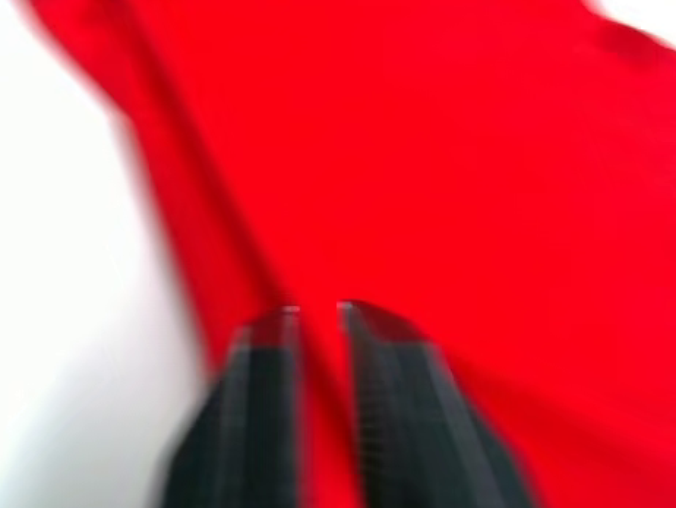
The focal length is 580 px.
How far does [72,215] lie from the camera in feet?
0.589

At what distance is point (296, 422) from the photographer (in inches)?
2.58

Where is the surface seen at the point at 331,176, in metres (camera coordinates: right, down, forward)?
(-0.003, -0.027, 0.203)

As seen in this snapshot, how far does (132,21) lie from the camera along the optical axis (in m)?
0.238

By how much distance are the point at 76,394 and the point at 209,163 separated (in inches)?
3.48

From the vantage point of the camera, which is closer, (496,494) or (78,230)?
(496,494)

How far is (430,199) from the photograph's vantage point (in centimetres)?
20.4

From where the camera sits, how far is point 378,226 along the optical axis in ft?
0.631

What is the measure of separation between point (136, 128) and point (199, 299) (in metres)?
0.078

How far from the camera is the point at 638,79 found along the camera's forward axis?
0.261m

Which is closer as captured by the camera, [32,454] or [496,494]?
[496,494]

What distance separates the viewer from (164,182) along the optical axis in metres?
0.191

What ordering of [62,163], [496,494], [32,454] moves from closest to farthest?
[496,494] → [32,454] → [62,163]

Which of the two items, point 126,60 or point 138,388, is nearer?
point 138,388

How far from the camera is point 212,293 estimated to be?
6.58 inches

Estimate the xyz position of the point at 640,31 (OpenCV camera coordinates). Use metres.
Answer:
(0.143, -0.106, 0.283)

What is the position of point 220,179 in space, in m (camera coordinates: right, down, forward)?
(-0.040, -0.025, 0.192)

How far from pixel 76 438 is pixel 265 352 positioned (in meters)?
0.094

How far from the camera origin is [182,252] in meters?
0.175

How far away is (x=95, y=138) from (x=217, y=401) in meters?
0.161

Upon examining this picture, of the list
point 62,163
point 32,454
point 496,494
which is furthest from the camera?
point 62,163
